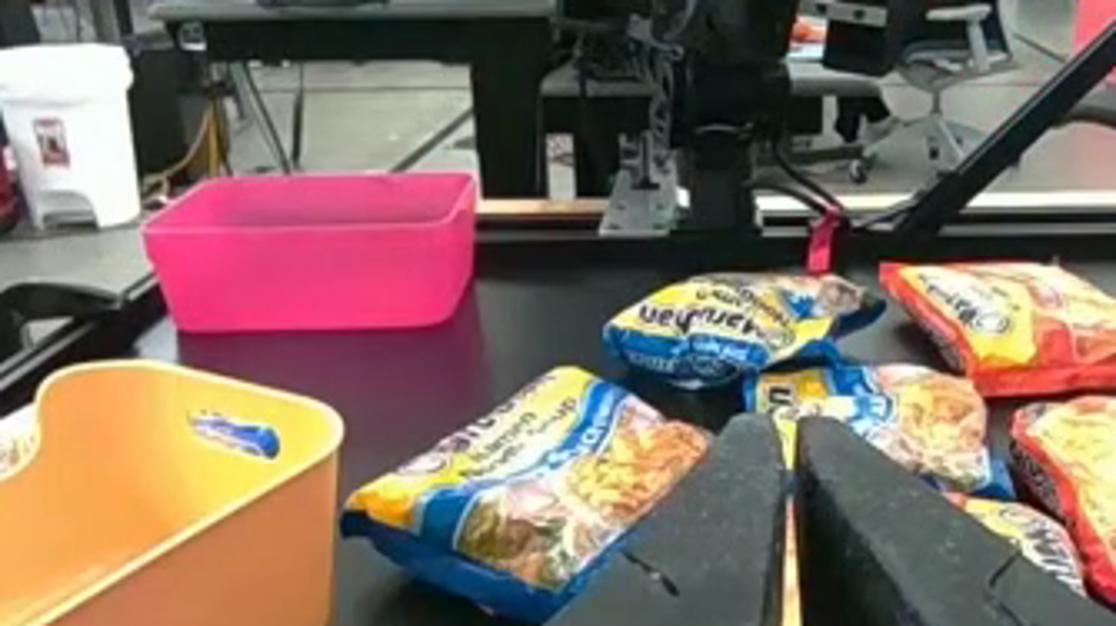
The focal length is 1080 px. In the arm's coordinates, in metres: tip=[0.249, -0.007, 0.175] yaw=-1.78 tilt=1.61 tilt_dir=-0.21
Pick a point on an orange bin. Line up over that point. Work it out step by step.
Orange bin: pixel (38, 564)
Going straight down, the gripper lands: below the picture
Gap right in the picture ≈ -0.251 m
Gap up in the picture ≈ 0.241 m
Picture right, in the arm's axes = (cos(yaw), sin(yaw)) = (cos(-1.78), sin(-1.78)) = (-0.208, -0.978)
Picture up, in the arm's axes = (-sin(yaw), cos(yaw)) = (0.978, -0.208)
Move = gap right * picture right + gap up * picture up = -0.251 * (-0.208, -0.978) + 0.241 * (0.978, -0.208) = (0.288, 0.195) m
Goal = tip + move = (0.249, -0.007) + (0.288, 0.195) = (0.537, 0.188) m
Distance to move = sqrt(0.288^2 + 0.195^2) = 0.348 m
Lined up to begin with (within 0.02 m)? 0.348 >= 0.02, so no
